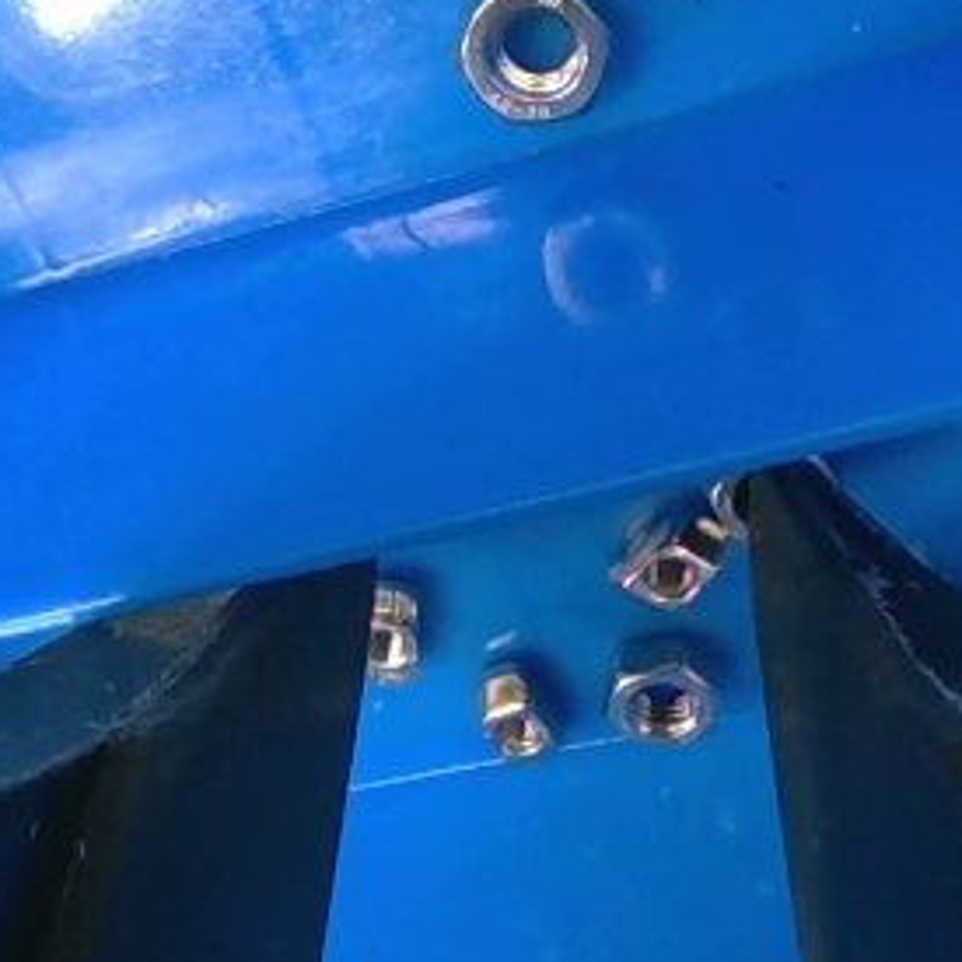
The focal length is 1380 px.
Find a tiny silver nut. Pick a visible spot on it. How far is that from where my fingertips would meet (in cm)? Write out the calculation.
Where the fingertips would meet: at (560, 481), depth: about 14.9 cm
Tiny silver nut: at (519, 92), depth: about 13.1 cm
Forward = object depth - fingertip depth = 13.1 - 14.9 = -1.8 cm
Right of the fingertips: about -0.3 cm
Down from the fingertips: about -3.9 cm
Distance = sqrt(forward^2 + right^2 + down^2) = sqrt((-1.8)^2 + (-0.3)^2 + (-3.9)^2) = 4.3 cm
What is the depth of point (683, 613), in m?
0.168
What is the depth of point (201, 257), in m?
0.141
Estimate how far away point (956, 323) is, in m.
0.094
